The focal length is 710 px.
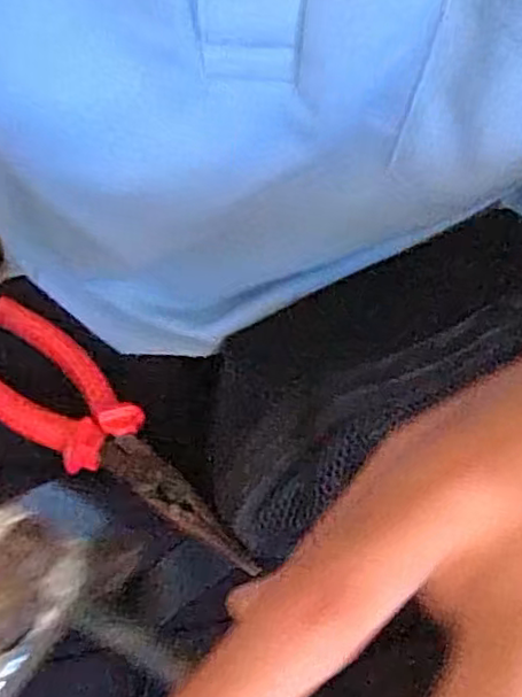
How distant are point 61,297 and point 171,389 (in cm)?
7.7

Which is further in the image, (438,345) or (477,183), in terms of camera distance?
(438,345)

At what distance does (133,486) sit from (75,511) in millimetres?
29

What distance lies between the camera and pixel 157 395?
0.37 meters

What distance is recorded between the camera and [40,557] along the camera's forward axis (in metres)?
0.14

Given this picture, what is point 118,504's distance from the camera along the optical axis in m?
0.33

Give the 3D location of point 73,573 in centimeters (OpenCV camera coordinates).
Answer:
(-3.7, 4.5, 14.1)

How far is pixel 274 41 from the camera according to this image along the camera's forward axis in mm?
229

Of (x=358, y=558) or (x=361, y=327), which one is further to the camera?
(x=361, y=327)

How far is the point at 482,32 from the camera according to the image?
21.0 cm

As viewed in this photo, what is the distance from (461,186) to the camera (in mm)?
268

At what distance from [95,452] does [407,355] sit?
15.3 centimetres

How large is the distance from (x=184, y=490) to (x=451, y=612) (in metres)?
0.22

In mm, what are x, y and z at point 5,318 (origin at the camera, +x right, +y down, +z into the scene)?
(-129, -12, 394)

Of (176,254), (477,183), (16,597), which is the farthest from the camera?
(176,254)

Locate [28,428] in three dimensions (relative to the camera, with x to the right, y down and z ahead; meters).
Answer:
(-0.108, 0.040, 0.350)

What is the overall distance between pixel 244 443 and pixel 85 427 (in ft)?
0.25

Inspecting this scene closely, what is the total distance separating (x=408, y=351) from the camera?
0.31m

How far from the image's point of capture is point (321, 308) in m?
0.35

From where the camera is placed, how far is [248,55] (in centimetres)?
23.5

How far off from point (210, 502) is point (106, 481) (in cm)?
5.2

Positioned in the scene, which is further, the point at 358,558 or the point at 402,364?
the point at 402,364

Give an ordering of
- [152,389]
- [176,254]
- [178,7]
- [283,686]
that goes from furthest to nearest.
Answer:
[152,389] > [176,254] > [178,7] > [283,686]
